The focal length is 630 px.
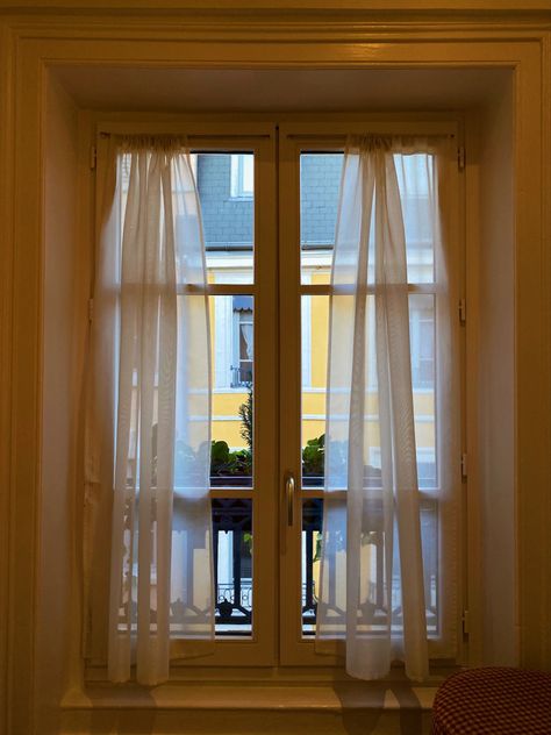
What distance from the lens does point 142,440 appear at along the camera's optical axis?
1.97m

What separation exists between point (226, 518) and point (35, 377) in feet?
2.49

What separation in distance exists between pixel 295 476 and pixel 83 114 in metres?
1.37

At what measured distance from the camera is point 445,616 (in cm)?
203

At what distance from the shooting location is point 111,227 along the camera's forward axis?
205 centimetres

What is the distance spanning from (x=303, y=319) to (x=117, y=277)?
24.4 inches

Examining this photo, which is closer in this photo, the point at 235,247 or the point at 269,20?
the point at 269,20

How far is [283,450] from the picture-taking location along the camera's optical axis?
206 cm

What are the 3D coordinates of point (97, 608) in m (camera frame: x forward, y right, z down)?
(2.02, -0.57, 0.77)

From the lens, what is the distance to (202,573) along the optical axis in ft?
6.62

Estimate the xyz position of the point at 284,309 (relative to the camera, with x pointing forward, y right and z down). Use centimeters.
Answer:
(208, 3, -19)

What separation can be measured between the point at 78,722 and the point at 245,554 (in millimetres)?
725

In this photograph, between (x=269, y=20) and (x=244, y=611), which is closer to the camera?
(x=269, y=20)

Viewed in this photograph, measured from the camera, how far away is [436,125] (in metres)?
2.06

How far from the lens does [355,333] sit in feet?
6.56

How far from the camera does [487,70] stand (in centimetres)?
180

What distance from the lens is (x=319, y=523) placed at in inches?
82.0

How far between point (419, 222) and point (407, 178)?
0.48ft

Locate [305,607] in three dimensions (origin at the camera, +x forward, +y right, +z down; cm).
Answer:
(209, 10, 79)

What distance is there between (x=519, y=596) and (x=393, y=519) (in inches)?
16.2
